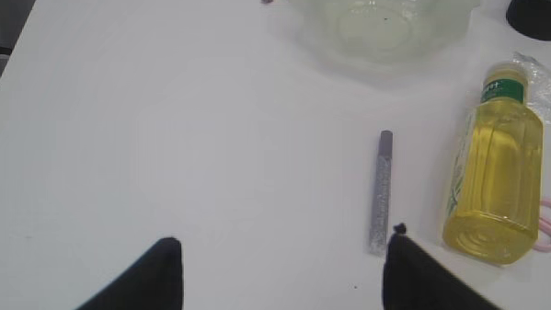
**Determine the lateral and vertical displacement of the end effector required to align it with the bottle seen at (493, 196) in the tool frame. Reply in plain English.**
To line the gripper up with the bottle seen at (493, 196) in its own frame, it should move 161 mm right and 80 mm down.

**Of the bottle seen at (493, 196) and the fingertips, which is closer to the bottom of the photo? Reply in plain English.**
The fingertips are closer to the bottom edge than the bottle seen at (493, 196).

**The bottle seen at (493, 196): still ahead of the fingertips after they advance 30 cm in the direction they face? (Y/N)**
N.

